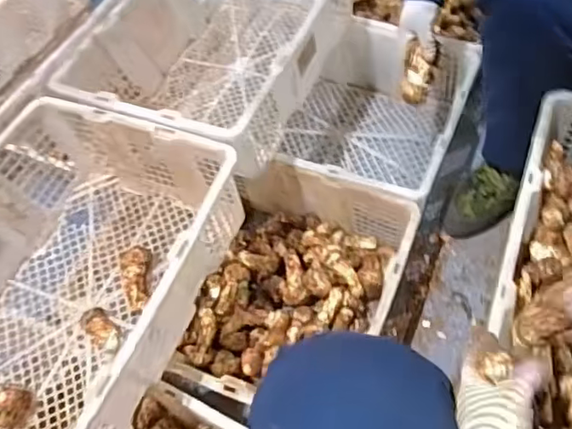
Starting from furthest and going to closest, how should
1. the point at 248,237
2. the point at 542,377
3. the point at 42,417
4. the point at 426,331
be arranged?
the point at 248,237 → the point at 426,331 → the point at 42,417 → the point at 542,377

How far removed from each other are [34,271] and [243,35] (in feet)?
1.863

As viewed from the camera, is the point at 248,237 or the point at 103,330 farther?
the point at 248,237

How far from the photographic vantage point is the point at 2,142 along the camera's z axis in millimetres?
913

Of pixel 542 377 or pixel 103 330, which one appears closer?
pixel 542 377

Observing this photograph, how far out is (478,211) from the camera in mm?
951

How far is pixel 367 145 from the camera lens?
1.127 metres

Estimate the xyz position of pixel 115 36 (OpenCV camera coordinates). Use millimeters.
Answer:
(-297, -323, 1012)

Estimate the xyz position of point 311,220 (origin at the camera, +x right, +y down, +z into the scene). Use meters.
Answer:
(0.054, 0.006, 1.052)

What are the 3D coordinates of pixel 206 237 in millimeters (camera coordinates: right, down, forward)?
(-107, 28, 840)

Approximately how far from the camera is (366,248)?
1.014 m

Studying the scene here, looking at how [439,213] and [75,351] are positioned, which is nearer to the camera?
[75,351]

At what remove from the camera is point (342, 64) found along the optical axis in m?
1.216

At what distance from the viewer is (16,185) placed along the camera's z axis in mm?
912

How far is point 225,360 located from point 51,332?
25.7 centimetres

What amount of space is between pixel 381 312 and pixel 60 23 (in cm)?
95.8

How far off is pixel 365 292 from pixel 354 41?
0.539 m

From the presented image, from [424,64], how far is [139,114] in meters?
0.454

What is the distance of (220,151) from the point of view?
0.779 m

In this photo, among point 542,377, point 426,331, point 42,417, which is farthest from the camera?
point 426,331

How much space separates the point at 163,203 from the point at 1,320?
27.7 centimetres

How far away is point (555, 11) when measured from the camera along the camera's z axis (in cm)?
61.1

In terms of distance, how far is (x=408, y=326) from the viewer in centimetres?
95.7
